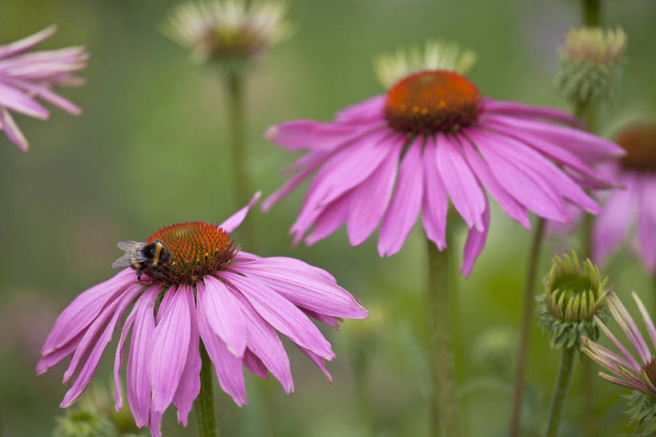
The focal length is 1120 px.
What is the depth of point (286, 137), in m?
0.358
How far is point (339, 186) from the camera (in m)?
0.329
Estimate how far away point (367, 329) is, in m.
0.421
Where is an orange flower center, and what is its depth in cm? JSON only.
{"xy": [432, 103], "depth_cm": 34.5}
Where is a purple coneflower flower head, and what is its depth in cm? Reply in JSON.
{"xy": [436, 165], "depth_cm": 32.9}
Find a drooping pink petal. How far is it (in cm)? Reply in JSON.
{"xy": [142, 358], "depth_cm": 27.7}
